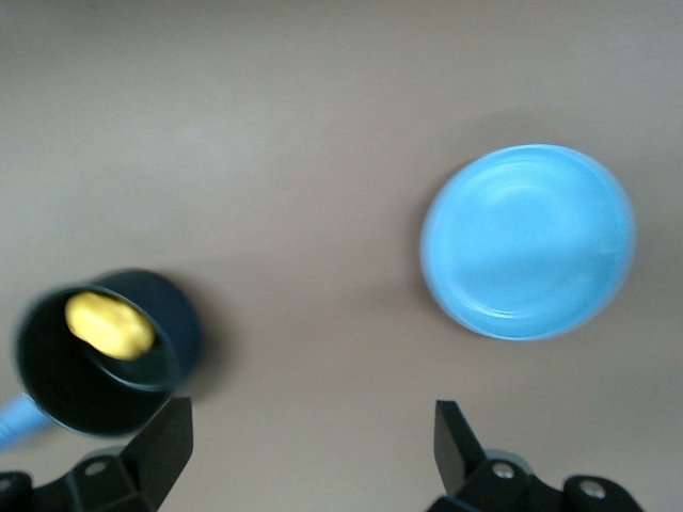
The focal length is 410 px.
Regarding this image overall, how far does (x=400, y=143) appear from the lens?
0.423 meters

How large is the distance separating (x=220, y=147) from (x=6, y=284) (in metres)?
0.314

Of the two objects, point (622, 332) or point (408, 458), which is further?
point (408, 458)

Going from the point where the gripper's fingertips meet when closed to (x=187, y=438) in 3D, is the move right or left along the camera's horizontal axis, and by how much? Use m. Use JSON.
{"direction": "left", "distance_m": 0.045}

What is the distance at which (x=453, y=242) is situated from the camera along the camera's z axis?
43.4 centimetres

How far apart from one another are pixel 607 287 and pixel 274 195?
0.360 metres

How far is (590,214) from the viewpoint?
1.374ft

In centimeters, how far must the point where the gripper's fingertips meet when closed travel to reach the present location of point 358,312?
30.3

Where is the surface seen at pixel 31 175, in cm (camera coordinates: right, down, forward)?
(-35.1, -9.2, 45.9)

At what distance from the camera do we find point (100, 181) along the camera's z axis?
455mm

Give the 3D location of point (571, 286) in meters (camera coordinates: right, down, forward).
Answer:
(0.239, 0.030, 0.433)

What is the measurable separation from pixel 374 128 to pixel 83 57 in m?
0.313

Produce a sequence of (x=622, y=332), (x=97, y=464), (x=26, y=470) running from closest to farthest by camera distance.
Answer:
(x=97, y=464) → (x=622, y=332) → (x=26, y=470)

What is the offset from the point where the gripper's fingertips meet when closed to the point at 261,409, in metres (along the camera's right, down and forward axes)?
(-0.089, 0.125, 0.337)

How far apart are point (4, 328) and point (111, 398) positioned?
0.173m

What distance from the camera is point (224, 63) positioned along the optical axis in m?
0.419

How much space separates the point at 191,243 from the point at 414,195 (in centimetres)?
25.2

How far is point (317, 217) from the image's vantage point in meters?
0.446

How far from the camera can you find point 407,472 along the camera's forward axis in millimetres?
506

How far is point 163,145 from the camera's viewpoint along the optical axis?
1.449 ft

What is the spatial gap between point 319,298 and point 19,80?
0.397 m

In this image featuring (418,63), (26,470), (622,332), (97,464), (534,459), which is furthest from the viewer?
(26,470)

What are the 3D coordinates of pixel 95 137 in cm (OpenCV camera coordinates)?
(-27.0, -13.1, 44.5)

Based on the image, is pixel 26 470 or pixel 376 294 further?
pixel 26 470

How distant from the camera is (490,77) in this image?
404mm

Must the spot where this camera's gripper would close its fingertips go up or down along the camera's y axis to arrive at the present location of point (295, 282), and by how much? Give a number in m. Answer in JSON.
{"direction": "up", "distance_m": 0.032}

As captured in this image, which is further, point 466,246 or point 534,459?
point 534,459
